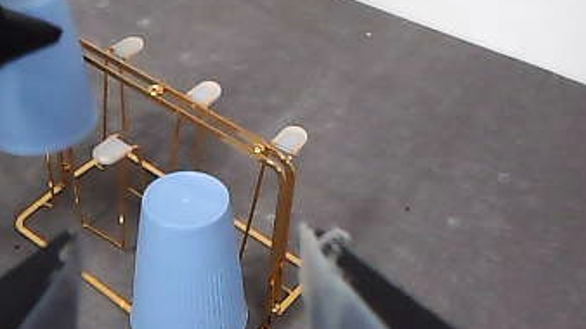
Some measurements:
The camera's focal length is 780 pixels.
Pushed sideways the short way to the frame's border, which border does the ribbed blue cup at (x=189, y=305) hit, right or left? left
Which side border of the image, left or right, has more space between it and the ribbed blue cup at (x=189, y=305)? right
